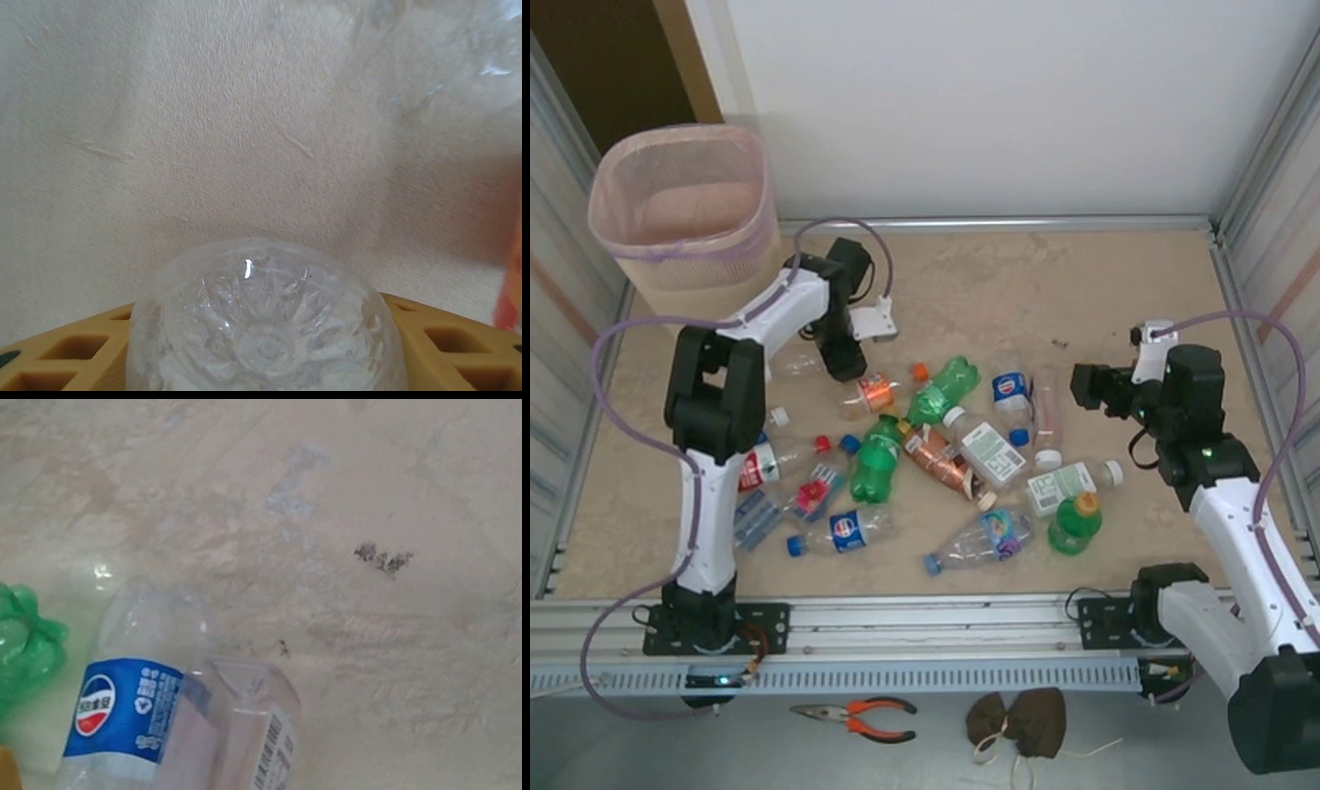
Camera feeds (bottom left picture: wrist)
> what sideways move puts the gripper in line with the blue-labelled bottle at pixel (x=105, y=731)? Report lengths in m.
Left 0.073 meters.
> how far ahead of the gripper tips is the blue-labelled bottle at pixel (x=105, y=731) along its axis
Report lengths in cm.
12.1 centimeters.
